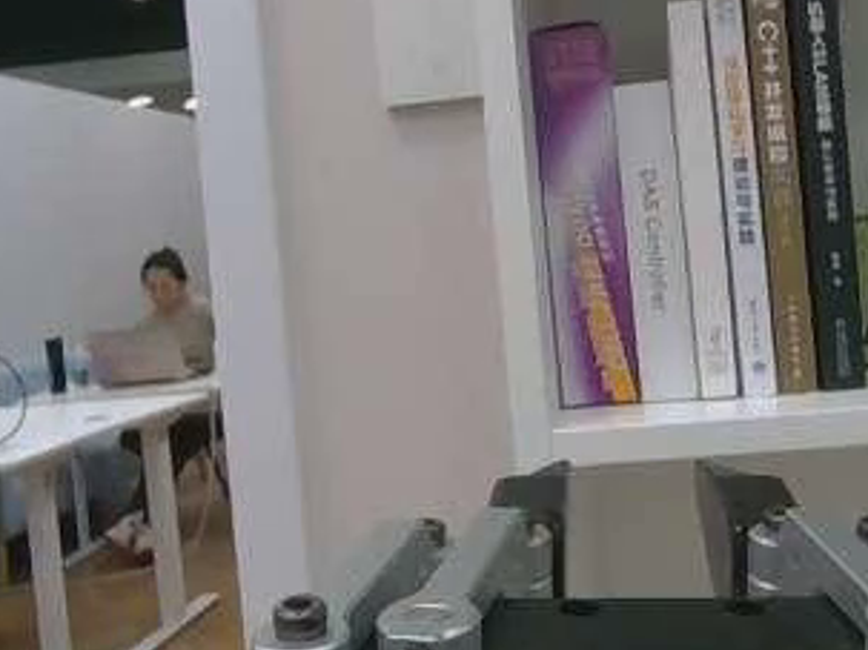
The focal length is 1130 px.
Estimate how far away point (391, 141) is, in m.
0.800
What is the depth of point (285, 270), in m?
0.804
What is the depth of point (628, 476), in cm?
78.2
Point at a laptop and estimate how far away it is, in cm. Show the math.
Position in the image: (127, 356)
Edge pixels: (88, 362), (179, 351)
Span in pixels = sqrt((179 - 88)^2 + (362 - 351)^2) = 92 px
True span: about 36.1 cm
Depth = focal length * true span / span in pixels = 1130 * 36.1 / 92 = 443.4 cm
